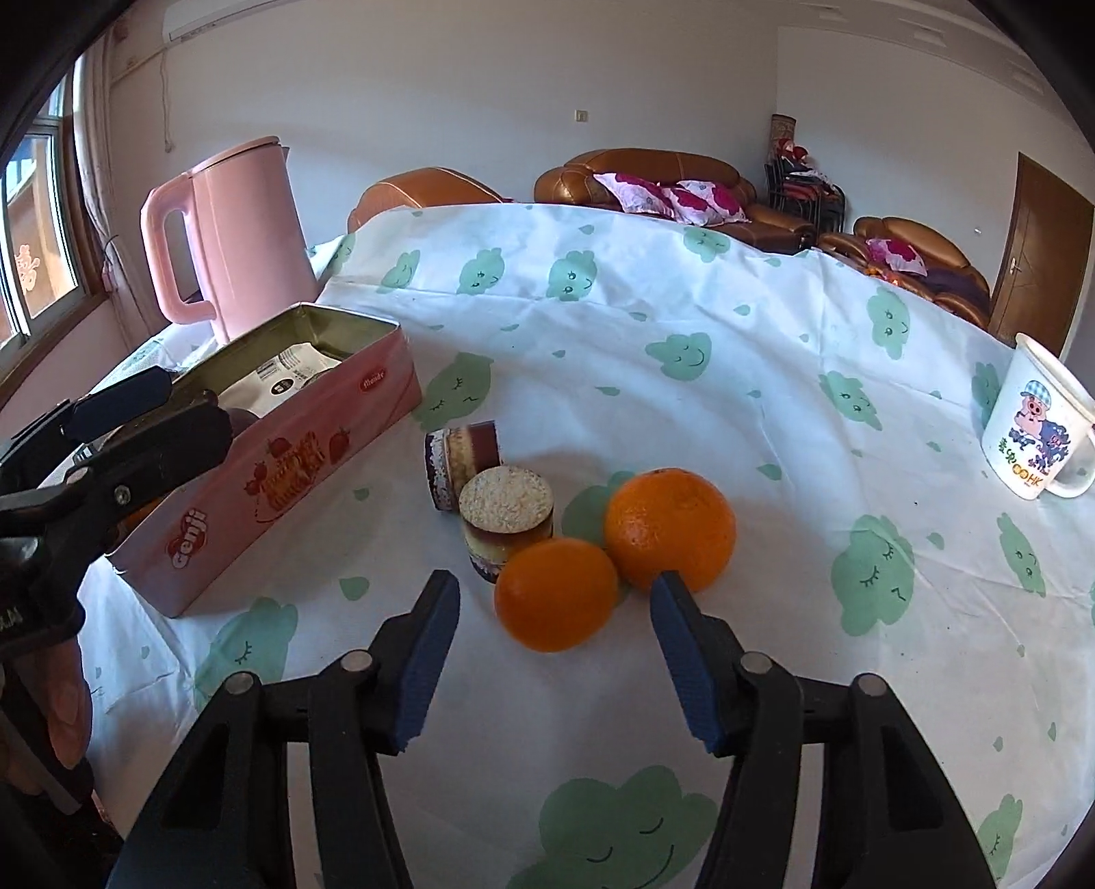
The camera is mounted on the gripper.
<question>Starting from the centre of the picture, which direction leads away from the pink kettle, right or left?
A: left
B: right</question>
<answer>B</answer>
<question>A gripper starting at the camera moves straight at a fixed speed. Which of the pink kettle or the small orange at x=556, y=591 takes less time to reach?
A: the small orange
B: the pink kettle</question>
<answer>A</answer>
<question>Pulling a string tight with the pink kettle as the anchor and the small orange at x=556, y=591 as the far end, which way does it stretch in the image, right or left?
A: right
B: left</question>
<answer>A</answer>
<question>Under the rule 'ignore the small orange at x=556, y=591 unless it is the farther of it and the pink kettle from the lens', is the small orange at x=556, y=591 ignored?
A: no
B: yes</question>
<answer>B</answer>
